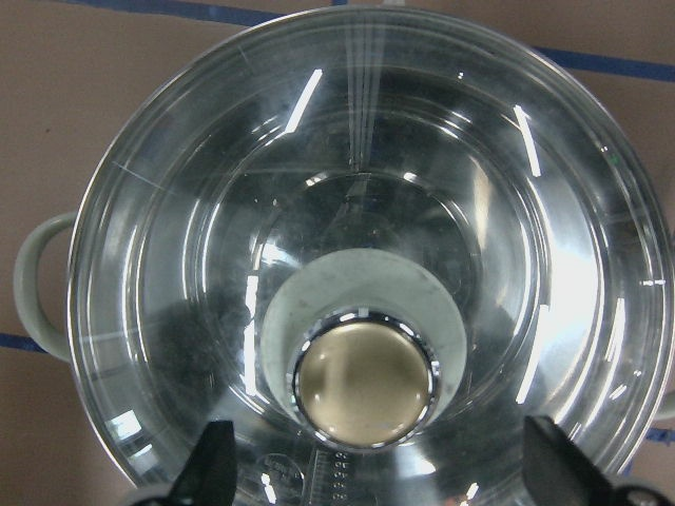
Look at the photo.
point 58,483 depth from viewpoint: 0.36 m
point 95,409 depth value: 0.20 m
depth at point 490,44: 0.18 m
depth of point 154,441: 0.22 m
more remote of point 283,183 and point 160,434: point 283,183
